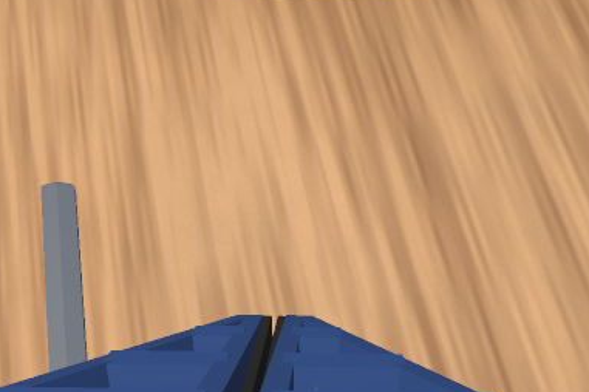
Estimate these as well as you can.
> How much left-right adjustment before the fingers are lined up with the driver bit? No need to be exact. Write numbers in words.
left: six centimetres
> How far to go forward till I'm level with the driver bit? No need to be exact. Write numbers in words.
three centimetres
